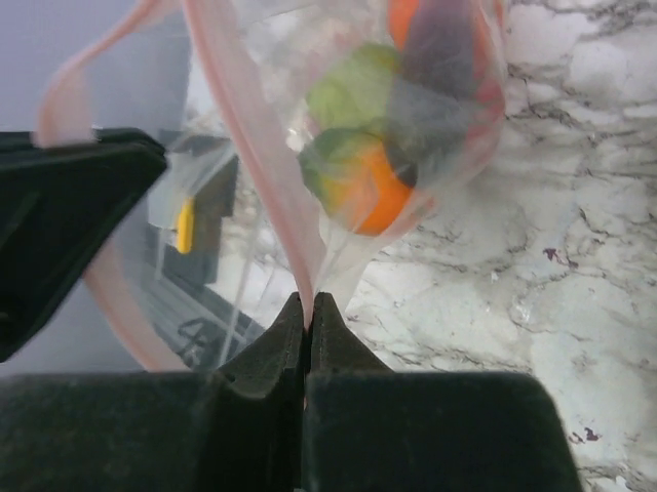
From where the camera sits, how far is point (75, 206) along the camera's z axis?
0.12 metres

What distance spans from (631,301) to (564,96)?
0.497 ft

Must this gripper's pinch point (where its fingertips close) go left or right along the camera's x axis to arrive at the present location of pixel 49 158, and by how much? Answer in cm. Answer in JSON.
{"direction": "left", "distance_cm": 7.4}

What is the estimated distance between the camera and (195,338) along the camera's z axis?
598mm

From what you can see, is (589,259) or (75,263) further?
(589,259)

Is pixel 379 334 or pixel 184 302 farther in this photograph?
pixel 184 302

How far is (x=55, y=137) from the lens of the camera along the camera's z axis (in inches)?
4.62

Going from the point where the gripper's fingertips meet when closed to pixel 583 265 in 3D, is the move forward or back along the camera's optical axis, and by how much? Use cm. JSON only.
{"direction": "forward", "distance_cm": 13.8}

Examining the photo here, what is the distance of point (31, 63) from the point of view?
47.9 cm

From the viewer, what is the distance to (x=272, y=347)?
0.09m

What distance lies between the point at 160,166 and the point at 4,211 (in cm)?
4.4

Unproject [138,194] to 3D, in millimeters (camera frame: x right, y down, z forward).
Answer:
(-63, -18, 130)

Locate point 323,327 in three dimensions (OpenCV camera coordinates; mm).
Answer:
(-2, 20, 105)

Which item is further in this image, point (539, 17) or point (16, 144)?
point (539, 17)

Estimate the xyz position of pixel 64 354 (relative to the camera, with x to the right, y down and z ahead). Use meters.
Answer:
(-0.431, 0.170, 0.640)

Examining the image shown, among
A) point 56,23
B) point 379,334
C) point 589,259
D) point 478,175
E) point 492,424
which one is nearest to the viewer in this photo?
point 492,424

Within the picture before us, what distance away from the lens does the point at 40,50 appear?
1.580 feet

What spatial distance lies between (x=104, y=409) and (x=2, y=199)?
11.1cm

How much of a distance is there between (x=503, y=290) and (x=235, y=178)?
35.1 centimetres

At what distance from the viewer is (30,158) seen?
111mm

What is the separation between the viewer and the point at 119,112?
56.8 centimetres

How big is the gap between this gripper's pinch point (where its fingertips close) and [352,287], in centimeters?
26.0

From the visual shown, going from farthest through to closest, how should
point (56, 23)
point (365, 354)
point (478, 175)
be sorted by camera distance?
point (56, 23)
point (478, 175)
point (365, 354)

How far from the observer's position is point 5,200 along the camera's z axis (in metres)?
0.11

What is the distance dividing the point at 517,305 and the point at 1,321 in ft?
1.04

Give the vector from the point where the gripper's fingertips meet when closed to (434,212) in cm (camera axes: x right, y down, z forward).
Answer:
(9.7, -5.2, 20.7)

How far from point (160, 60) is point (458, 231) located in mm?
506
